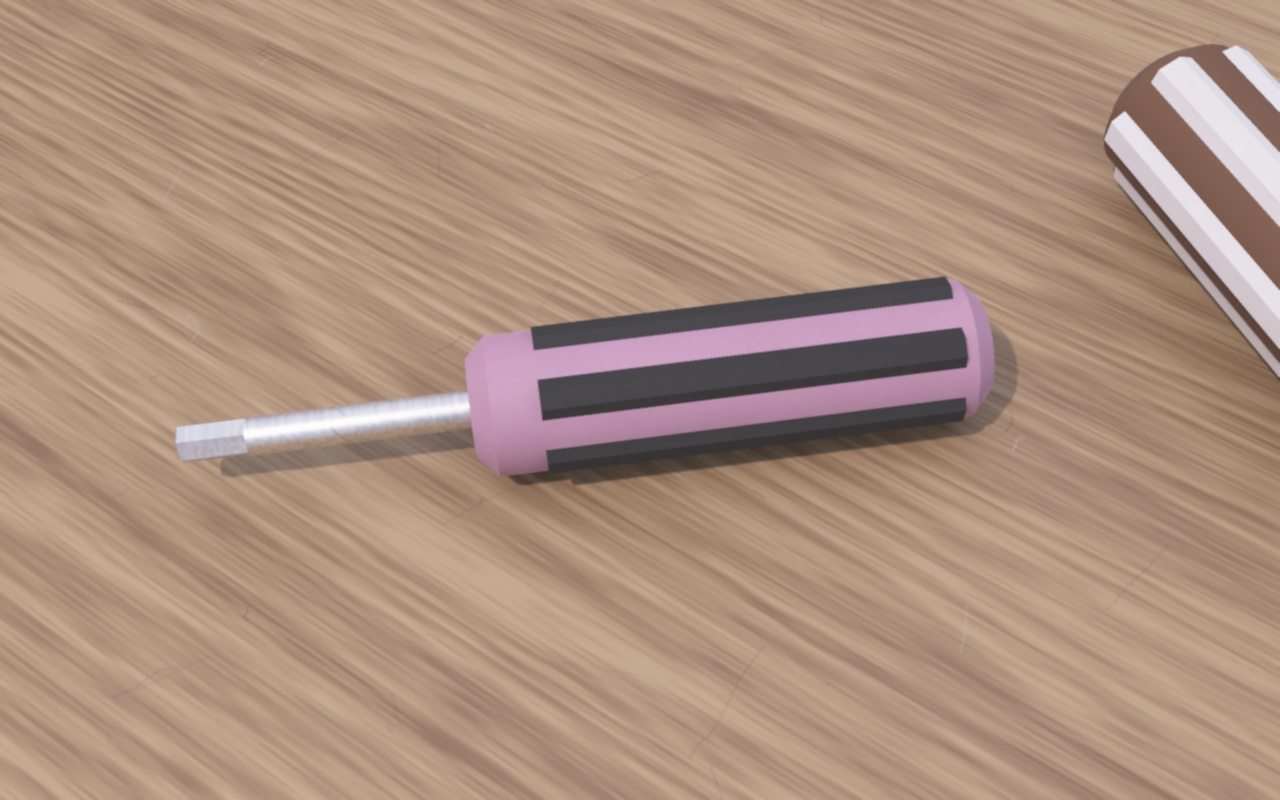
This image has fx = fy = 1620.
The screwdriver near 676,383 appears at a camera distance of 0.227 m.
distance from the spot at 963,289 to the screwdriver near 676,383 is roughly 0.045 m
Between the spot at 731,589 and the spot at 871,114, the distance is 0.101 m.
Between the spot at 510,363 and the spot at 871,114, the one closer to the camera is the spot at 510,363.
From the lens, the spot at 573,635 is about 0.226 m away.
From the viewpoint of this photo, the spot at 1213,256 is 0.245 m away.
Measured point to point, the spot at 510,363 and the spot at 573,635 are 0.039 m apart.
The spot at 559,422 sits 0.228 m from the camera.
